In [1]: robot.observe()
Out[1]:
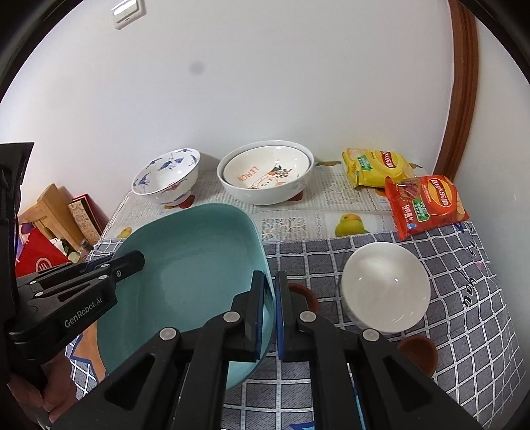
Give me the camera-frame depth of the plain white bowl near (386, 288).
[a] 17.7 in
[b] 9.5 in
[b]
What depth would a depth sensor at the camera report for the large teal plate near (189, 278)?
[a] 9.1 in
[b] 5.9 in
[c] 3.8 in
[b]
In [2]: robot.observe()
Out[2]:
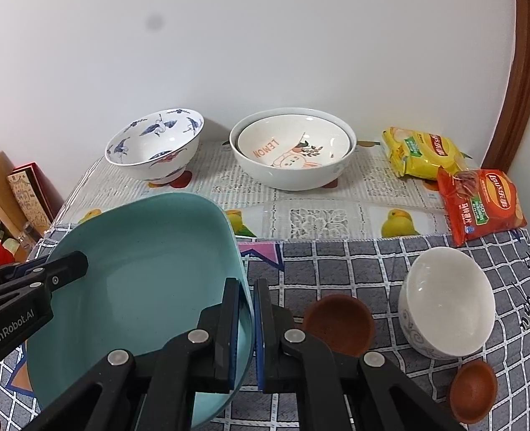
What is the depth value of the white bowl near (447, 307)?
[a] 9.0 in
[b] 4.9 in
[a]
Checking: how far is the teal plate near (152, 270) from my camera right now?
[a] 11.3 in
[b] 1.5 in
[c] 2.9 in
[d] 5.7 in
[d]
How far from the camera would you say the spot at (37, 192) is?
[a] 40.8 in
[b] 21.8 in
[b]
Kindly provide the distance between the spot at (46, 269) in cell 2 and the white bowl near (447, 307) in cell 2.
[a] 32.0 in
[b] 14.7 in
[b]
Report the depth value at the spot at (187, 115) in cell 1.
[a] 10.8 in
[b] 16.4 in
[b]
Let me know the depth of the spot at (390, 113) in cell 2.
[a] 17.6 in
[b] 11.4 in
[a]
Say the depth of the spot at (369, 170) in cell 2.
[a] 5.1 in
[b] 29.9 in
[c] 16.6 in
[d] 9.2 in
[c]
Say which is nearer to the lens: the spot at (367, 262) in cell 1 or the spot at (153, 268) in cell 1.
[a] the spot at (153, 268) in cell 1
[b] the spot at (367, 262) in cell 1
[a]
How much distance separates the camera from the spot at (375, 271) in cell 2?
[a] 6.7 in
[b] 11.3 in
[b]
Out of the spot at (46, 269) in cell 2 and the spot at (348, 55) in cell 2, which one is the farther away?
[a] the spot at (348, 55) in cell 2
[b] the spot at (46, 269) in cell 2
[a]
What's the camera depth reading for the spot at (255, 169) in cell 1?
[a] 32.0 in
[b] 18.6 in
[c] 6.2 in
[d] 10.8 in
[b]
